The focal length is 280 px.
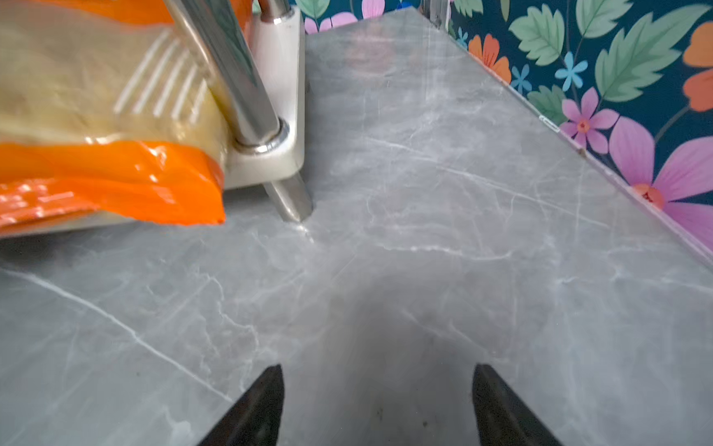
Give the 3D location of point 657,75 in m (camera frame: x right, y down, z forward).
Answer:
(0.243, -0.111, 0.210)

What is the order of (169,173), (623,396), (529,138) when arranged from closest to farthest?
(169,173), (623,396), (529,138)

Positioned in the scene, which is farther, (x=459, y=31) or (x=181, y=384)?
(x=459, y=31)

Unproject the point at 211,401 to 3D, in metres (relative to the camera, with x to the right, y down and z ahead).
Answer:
(-0.078, 0.090, 0.152)

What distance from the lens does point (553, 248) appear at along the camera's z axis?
17.4cm

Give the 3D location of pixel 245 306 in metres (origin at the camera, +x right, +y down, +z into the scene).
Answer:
(-0.070, 0.050, 0.180)

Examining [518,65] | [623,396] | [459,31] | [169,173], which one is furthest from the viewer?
[459,31]

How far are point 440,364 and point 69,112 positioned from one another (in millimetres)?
187

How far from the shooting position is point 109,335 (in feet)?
0.60

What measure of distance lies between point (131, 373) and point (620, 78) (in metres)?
0.42

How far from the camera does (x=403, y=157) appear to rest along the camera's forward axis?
0.23 metres

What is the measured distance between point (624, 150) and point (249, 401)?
33.8cm

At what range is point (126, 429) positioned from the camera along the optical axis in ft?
0.49

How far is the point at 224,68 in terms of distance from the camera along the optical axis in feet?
0.39

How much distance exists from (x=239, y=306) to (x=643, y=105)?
35.2 centimetres

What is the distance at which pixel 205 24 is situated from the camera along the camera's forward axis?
0.11 meters

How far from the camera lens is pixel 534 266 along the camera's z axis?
168 mm

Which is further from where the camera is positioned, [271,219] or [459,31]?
[459,31]

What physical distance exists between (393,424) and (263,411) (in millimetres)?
79

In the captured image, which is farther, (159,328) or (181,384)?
(159,328)

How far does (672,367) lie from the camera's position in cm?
13.0

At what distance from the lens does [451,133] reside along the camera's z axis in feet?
0.81

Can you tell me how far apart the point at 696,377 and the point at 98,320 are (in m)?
0.34
